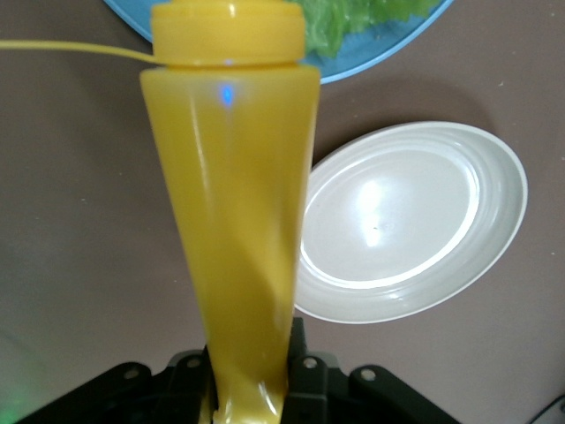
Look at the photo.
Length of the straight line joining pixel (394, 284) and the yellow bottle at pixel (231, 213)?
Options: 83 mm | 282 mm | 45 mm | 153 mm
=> 282 mm
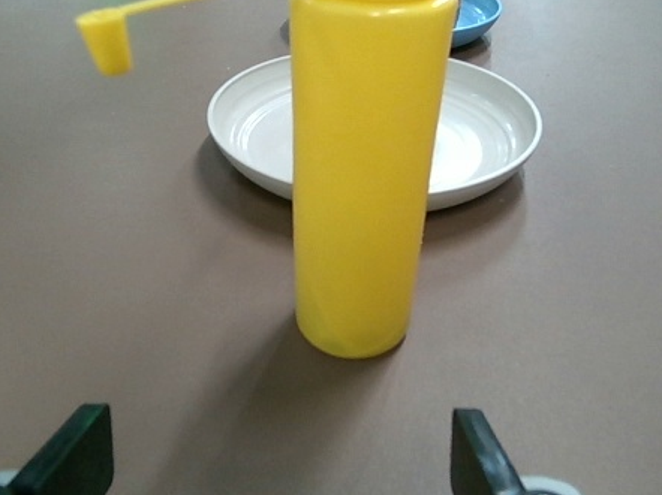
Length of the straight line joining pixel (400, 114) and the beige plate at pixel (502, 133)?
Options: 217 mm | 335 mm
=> 217 mm
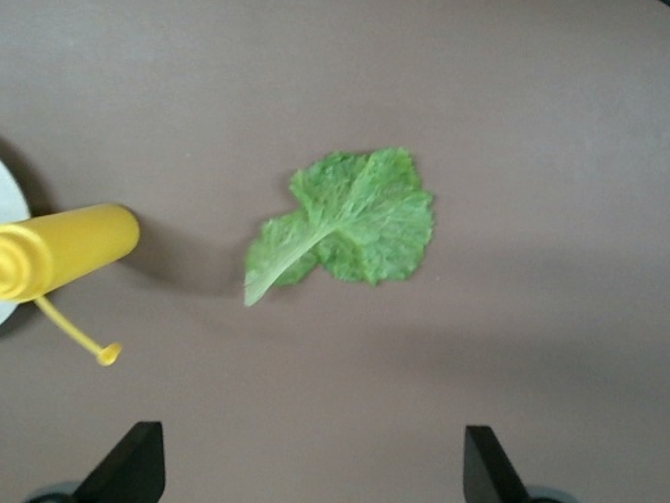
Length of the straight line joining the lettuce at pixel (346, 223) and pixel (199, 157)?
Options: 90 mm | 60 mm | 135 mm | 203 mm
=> 135 mm
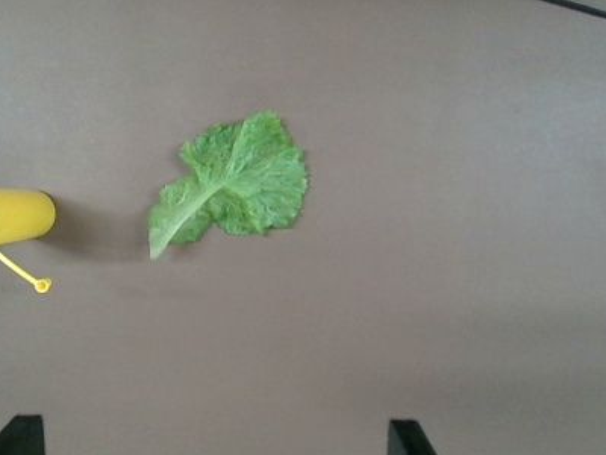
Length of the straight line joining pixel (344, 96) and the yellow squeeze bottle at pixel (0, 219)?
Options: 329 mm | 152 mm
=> 329 mm
